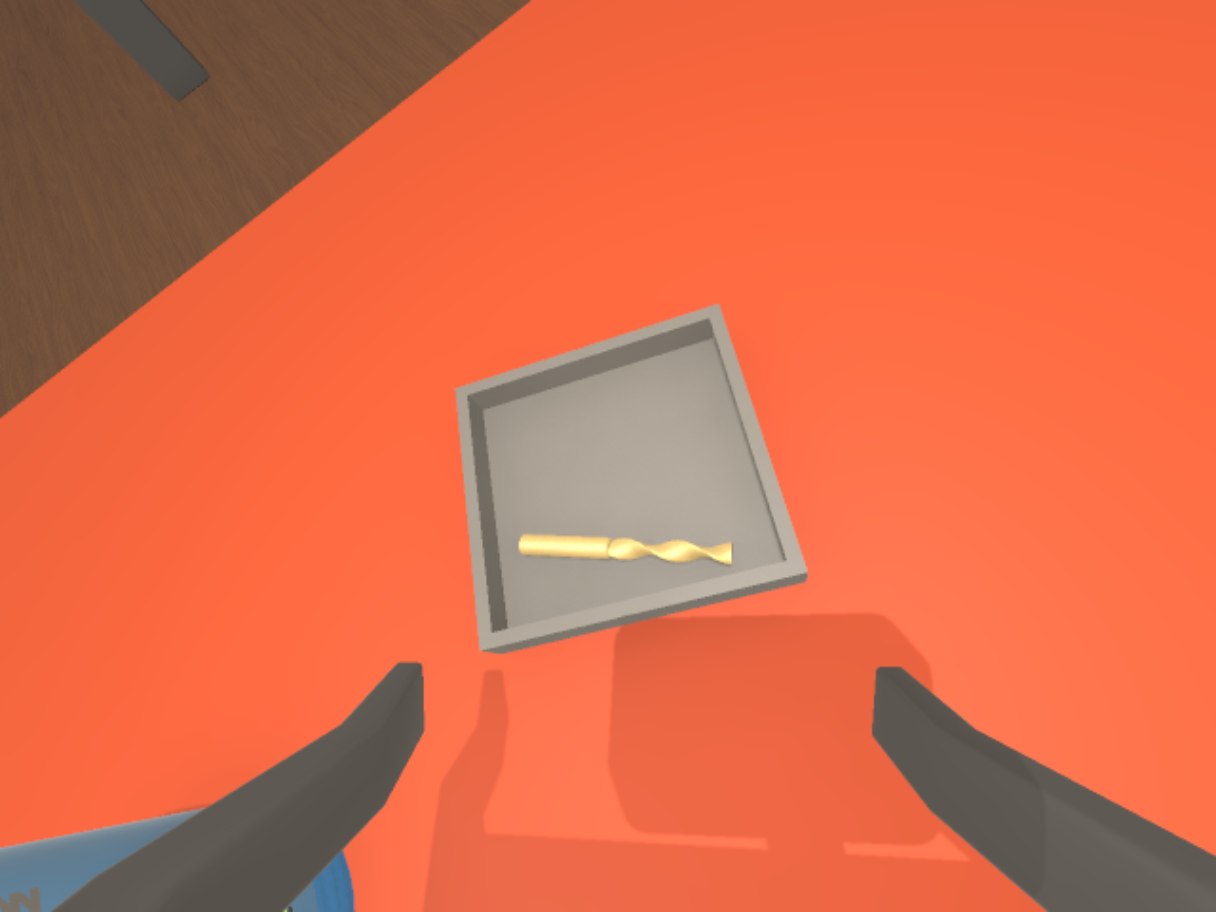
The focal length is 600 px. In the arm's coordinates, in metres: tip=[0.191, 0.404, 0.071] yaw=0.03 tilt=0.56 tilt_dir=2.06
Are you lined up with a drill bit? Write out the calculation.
Drill bit: at (618, 548)
Where the gripper would land: (679, 699)
Offset right in the picture ≈ -0.016 m
Offset up in the picture ≈ 0.042 m
Picture right, in the arm's axes = (cos(yaw), sin(yaw)) = (cos(0.03), sin(0.03)) = (1.000, 0.030)
Picture up, in the arm's axes = (-sin(yaw), cos(yaw)) = (-0.030, 1.000)
Move = offset right × picture right + offset up × picture up = -0.016 × (1.000, 0.030) + 0.042 × (-0.030, 1.000) = (-0.017, 0.042) m
New position = tip + move = (0.191, 0.404) + (-0.017, 0.042) = (0.174, 0.446) m
Distance to move = √((-0.017)² + 0.042²) = 0.045 m
Lined up (within 0.02 m)? 0.045 ≥ 0.02, so no
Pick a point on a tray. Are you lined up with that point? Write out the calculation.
Tray: at (618, 475)
Where the gripper would land: (679, 699)
Offset right in the picture ≈ -0.017 m
Offset up in the picture ≈ 0.068 m
Picture right, in the arm's axes = (cos(yaw), sin(yaw)) = (cos(0.03), sin(0.03)) = (1.000, 0.030)
Picture up, in the arm's axes = (-sin(yaw), cos(yaw)) = (-0.030, 1.000)
Move = offset right × picture right + offset up × picture up = -0.017 × (1.000, 0.030) + 0.068 × (-0.030, 1.000) = (-0.019, 0.067) m
New position = tip + move = (0.191, 0.404) + (-0.019, 0.067) = (0.172, 0.471) m
Distance to move = √((-0.019)² + 0.067²) = 0.070 m
Lined up (within 0.02 m)? 0.070 ≥ 0.02, so no
